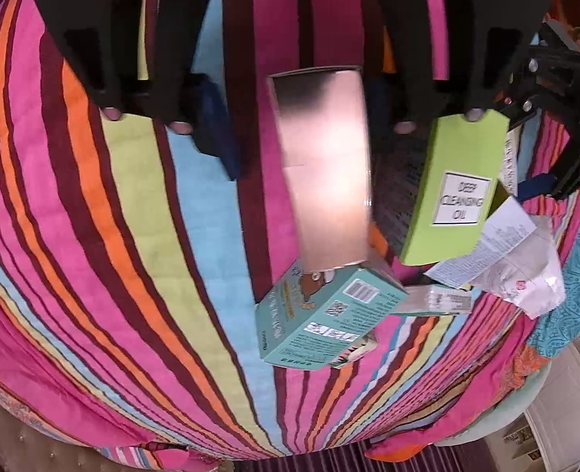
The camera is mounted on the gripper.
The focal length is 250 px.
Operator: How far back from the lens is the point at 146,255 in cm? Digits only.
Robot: 13.7
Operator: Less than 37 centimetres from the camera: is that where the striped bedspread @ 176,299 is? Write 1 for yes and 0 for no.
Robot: 1
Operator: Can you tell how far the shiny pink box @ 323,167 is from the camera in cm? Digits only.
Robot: 7.9
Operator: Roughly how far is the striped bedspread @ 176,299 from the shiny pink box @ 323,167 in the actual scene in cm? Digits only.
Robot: 14.2
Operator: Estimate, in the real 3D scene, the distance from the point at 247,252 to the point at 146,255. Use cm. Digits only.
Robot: 6.7
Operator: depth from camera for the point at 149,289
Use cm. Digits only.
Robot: 15.2
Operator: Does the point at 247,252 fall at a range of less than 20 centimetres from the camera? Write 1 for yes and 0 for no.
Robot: 1
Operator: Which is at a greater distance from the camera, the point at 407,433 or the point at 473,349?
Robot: point at 407,433
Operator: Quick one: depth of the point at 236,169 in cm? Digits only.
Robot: 10.5
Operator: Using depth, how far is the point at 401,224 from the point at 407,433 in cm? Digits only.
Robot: 101.9
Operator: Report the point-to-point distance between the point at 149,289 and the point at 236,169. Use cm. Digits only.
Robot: 11.2
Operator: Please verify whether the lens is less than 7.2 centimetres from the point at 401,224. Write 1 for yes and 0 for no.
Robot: 0
